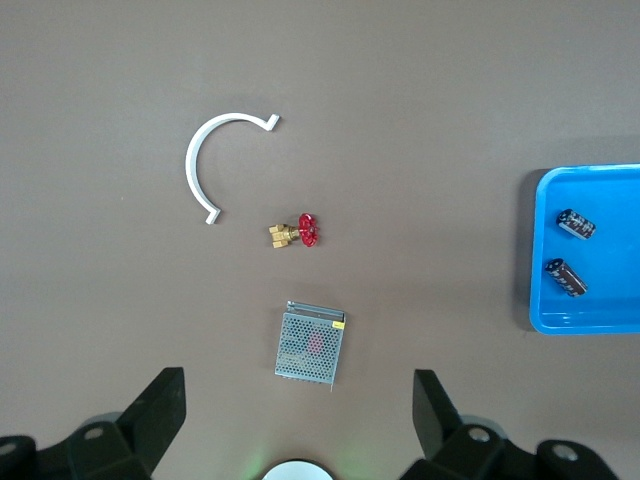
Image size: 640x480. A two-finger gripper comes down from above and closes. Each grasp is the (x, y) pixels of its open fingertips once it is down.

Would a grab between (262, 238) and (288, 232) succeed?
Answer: No

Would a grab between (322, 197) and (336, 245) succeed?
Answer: No

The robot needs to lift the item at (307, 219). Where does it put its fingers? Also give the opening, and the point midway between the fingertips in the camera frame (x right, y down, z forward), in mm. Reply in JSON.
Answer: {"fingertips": [[295, 230], [321, 226]], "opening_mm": 43, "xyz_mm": [-23, -25, 611]}

